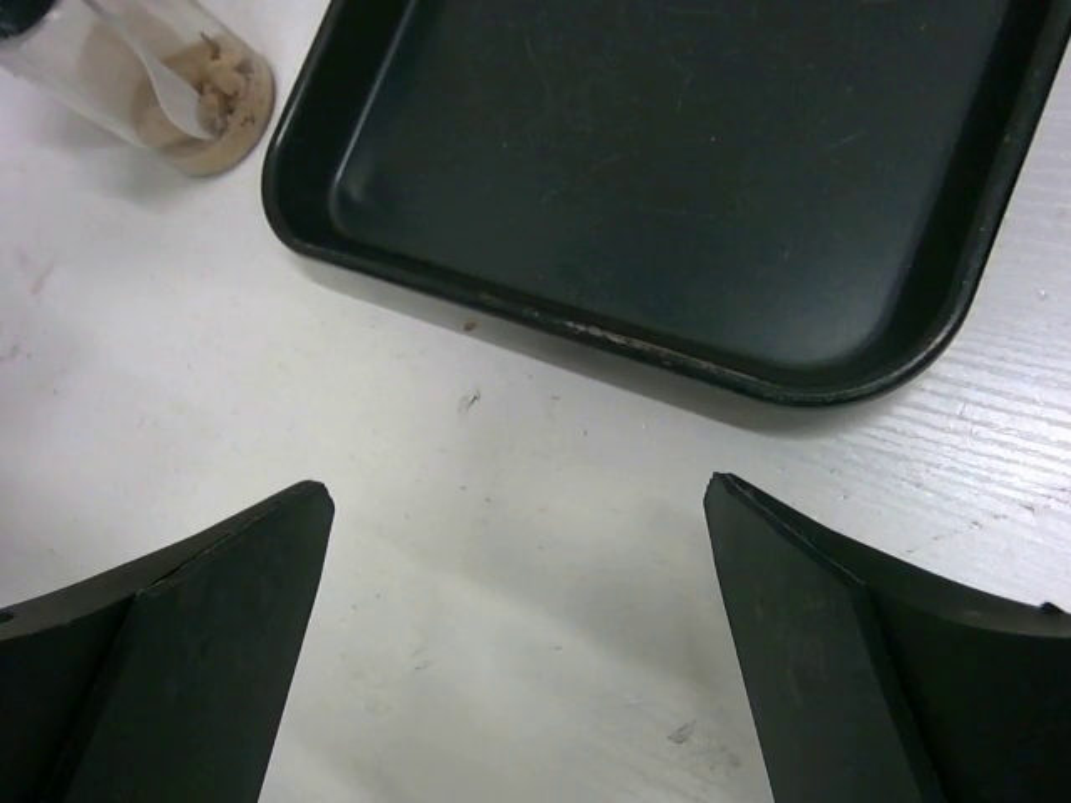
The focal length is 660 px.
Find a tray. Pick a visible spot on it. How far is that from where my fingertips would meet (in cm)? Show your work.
Where the fingertips would meet: pixel (516, 492), depth ~ 14.9 cm
Tray: pixel (742, 196), depth ~ 20.3 cm
Ahead = object depth - fingertip depth = 20.3 - 14.9 = 5.4 cm
Right of the fingertips ~ 6.8 cm
Down from the fingertips ~ -8.4 cm
Total distance = sqrt(ahead**2 + right**2 + down**2) = sqrt(5.4**2 + 6.8**2 + (-8.4)**2) = 12.1 cm
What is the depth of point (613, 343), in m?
0.19
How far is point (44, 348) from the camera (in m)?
0.32
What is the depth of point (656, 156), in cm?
21.6
